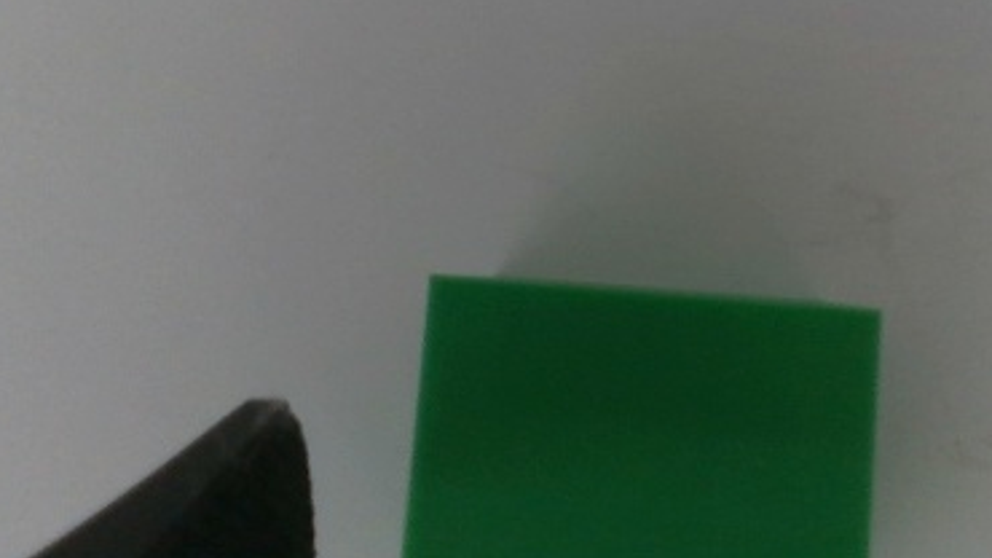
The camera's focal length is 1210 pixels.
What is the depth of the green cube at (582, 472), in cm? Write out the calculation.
Actual size ≈ 5.4 cm
Endpoints: (414, 461), (872, 491)
Size in the image = √((872 − 414)² + (491 − 461)²) = 459 px
Depth = focal length × actual size / size in the image = 1210 × 5.4 / 459 = 14.2 cm
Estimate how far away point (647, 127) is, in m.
0.18
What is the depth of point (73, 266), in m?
0.18
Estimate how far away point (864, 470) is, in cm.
14.3
